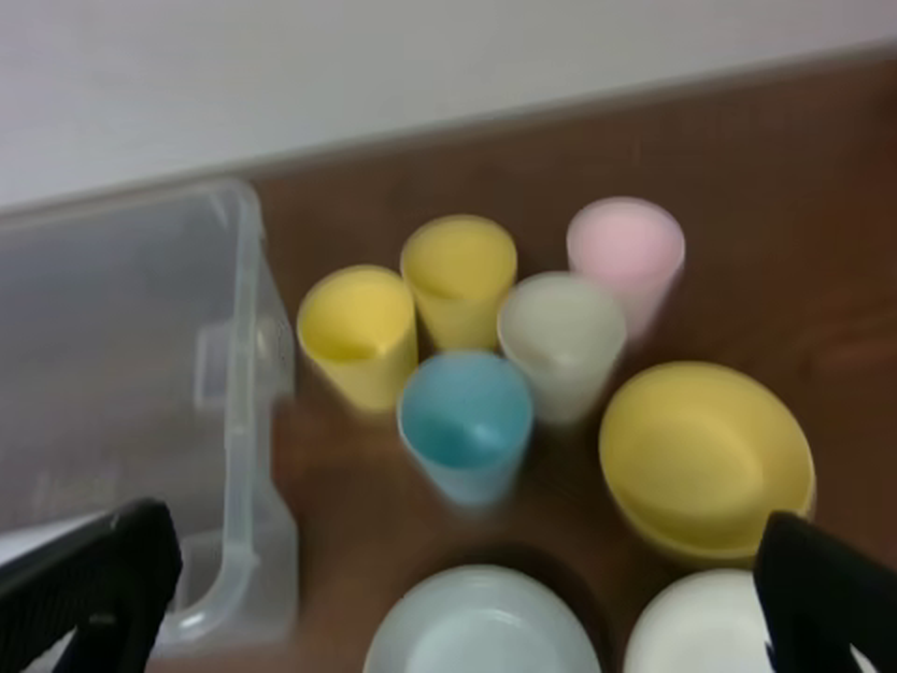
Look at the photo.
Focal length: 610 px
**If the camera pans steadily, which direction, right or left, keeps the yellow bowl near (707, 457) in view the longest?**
Right.

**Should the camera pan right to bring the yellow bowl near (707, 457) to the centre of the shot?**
Yes.

